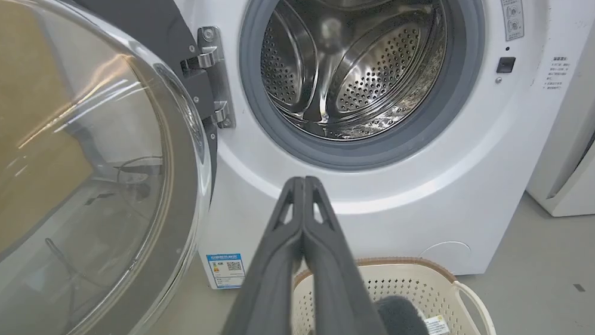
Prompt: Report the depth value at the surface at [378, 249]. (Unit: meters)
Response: approx. 0.565 m

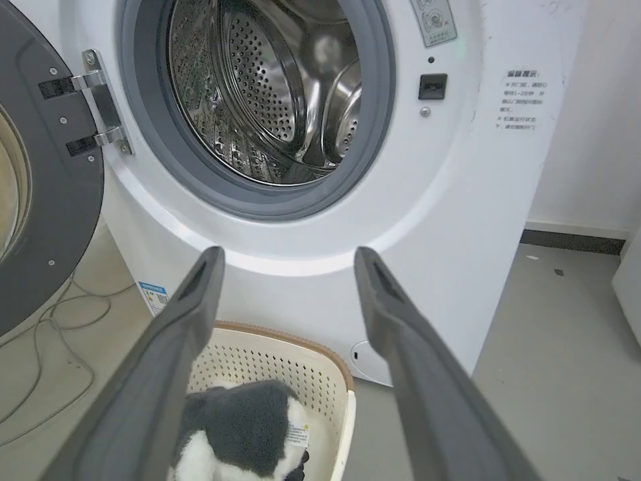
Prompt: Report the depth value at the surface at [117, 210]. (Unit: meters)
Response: approx. 0.513 m

